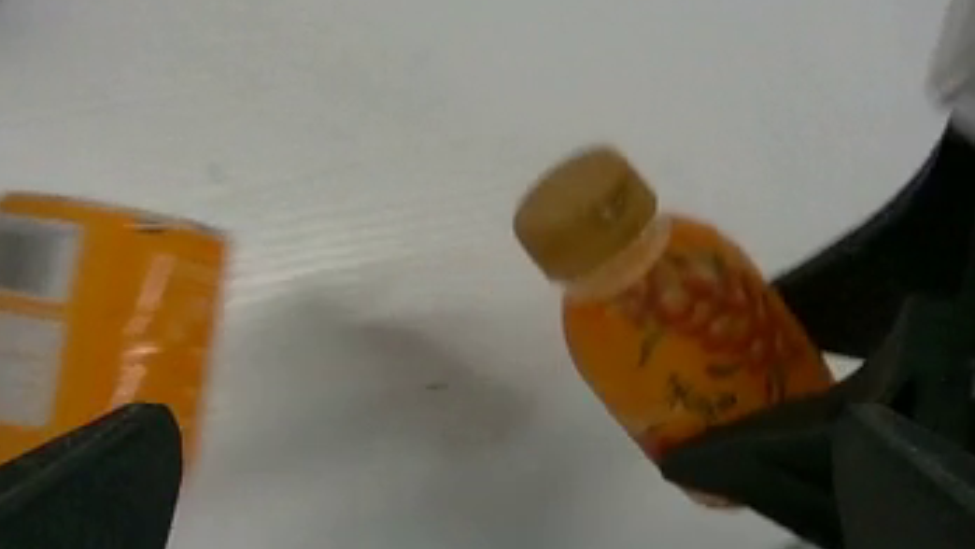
If the wrist camera were remounted upside down, on which side of the bottle near <685, 340> would the gripper show up in its photos, right or left?
right
Which side of the image, left or right, is farther from the bottle near <685, 340>?
left
Suppose a haze effect is added that grows stronger toward the bottom of the picture; which of the cap near <589, 205> or the bottle near <685, 340> looks hazier?
the bottle
If this photo were rotated 180 degrees, which would then sit nearer the bottom edge, the bottle near <685, 340> or the cap near <589, 205>?
the cap
